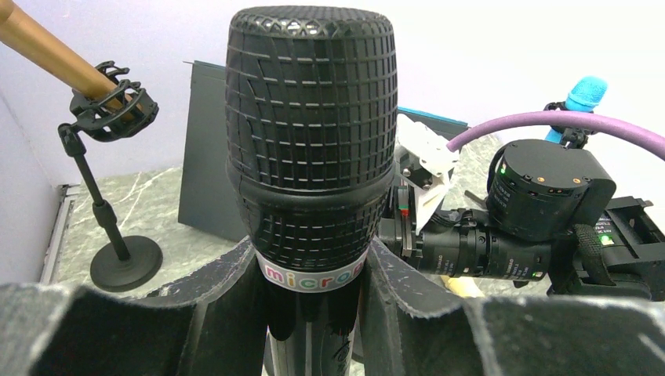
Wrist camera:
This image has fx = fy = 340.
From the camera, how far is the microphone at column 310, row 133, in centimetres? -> 7.0
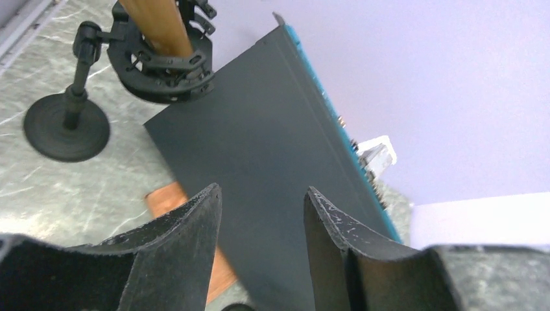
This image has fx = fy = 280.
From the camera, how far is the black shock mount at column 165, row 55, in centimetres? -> 22.0
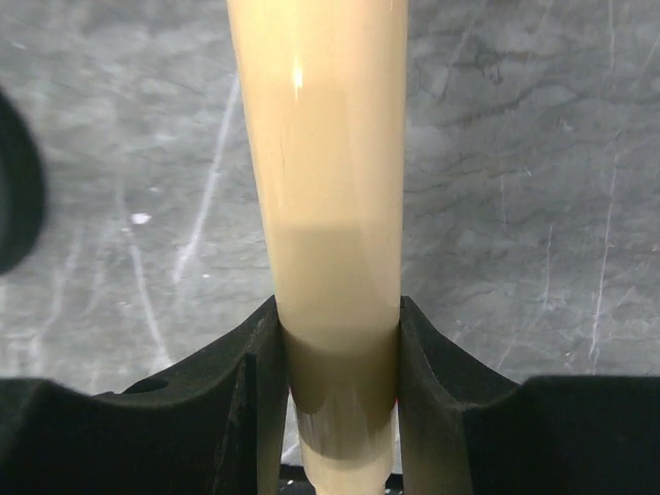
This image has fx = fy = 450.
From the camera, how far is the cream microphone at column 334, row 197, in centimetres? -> 8.8
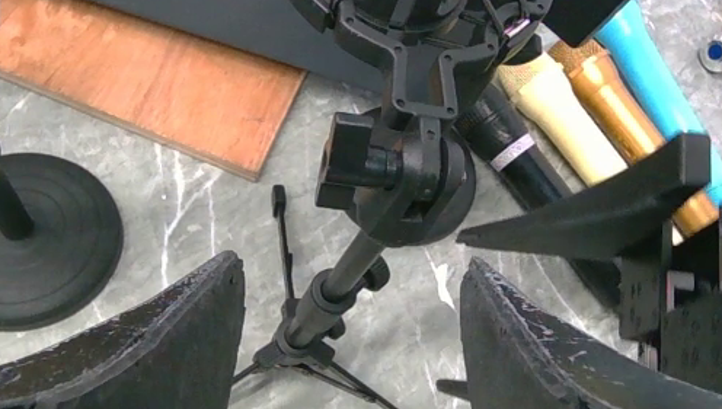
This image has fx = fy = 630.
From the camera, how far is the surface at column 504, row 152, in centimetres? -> 45.9
